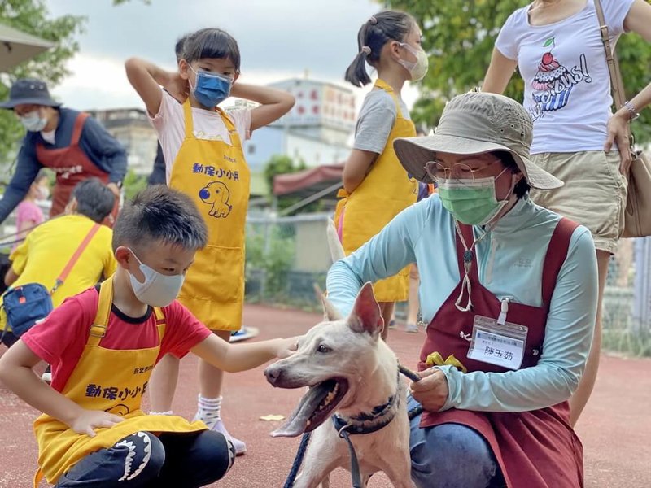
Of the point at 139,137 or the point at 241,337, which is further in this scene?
the point at 139,137

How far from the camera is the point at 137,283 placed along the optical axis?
251 cm

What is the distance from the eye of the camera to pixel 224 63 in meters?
3.68

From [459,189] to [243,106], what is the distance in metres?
2.20

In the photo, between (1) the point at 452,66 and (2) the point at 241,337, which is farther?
(1) the point at 452,66

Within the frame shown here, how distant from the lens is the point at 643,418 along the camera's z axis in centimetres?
529

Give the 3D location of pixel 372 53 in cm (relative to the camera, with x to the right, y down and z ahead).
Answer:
(25, -104, 415)

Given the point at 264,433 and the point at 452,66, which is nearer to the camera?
the point at 264,433

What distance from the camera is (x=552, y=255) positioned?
2418 millimetres

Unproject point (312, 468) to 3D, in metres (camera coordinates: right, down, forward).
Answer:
(-0.04, 0.71, 2.43)

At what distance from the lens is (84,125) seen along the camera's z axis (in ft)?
18.4

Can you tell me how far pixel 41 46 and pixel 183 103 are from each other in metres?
4.88

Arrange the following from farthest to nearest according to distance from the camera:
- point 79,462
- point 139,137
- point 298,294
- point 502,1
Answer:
point 139,137 → point 298,294 → point 502,1 → point 79,462

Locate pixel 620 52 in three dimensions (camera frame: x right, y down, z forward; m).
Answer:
(3.81, -2.48, 9.87)

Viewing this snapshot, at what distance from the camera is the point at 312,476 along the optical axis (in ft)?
7.95

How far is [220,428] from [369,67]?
2.07 metres

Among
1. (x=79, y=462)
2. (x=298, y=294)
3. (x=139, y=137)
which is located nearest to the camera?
(x=79, y=462)

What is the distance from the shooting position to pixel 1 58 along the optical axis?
7863 millimetres

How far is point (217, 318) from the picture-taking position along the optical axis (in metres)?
3.69

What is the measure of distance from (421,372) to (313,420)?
1.44 ft

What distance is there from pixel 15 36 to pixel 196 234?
6.39 m

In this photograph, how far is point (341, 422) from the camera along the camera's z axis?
2.35 m

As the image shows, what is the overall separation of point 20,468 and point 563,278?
2556 mm
